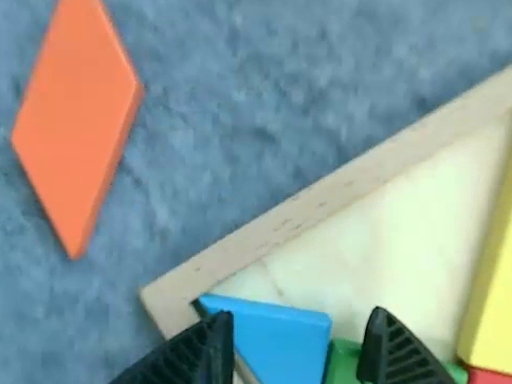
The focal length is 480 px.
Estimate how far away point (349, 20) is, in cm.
12.6
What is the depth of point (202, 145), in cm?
12.7
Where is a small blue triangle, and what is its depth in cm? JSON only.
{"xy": [279, 341], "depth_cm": 12.2}
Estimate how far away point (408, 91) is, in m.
0.127
